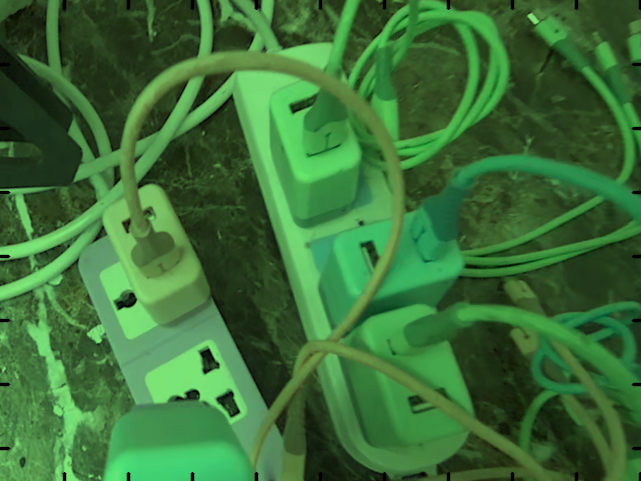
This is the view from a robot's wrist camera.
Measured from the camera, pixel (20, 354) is 229mm away.
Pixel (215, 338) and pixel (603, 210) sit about 196mm from each other.
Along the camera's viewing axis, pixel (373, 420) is 189mm out.
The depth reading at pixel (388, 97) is 244mm.
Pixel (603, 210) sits 291mm from the camera.
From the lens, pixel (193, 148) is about 278mm away.
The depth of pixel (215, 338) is 215mm.
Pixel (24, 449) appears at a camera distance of 214mm.
